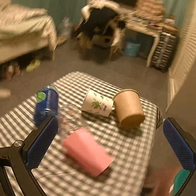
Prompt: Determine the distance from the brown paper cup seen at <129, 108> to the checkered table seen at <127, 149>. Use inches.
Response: 4.4

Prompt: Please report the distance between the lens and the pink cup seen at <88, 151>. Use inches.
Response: 8.4

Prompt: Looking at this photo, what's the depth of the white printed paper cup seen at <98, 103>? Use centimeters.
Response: 34.9

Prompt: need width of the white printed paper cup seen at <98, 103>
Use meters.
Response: 0.082

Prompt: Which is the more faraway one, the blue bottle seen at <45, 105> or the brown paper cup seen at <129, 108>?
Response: brown paper cup

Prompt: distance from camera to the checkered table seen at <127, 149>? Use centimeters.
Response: 29.0

